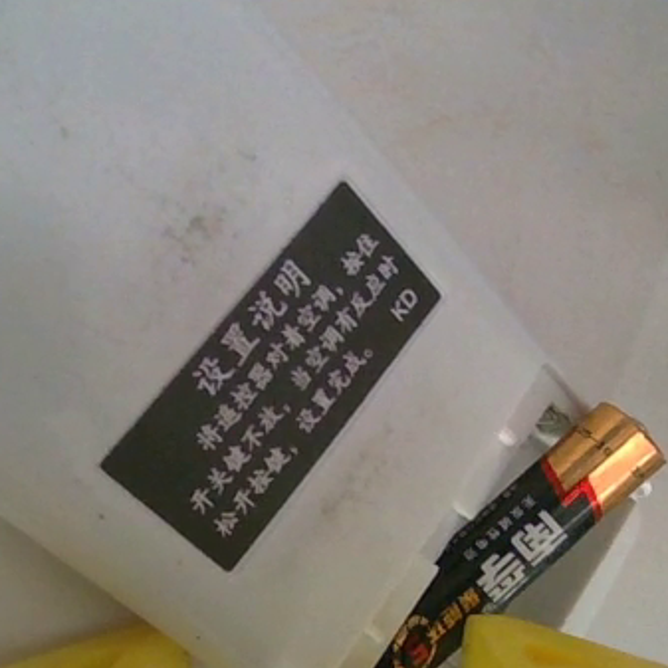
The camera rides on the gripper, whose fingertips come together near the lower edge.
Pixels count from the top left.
In the wrist-mounted camera's picture, how far above or below the tool's aim does the white remote control at 66,250 appear?
1: 5 cm up 2: 5 cm down
1
left or right of the jaws: the white remote control at 66,250
1: right 2: left
2
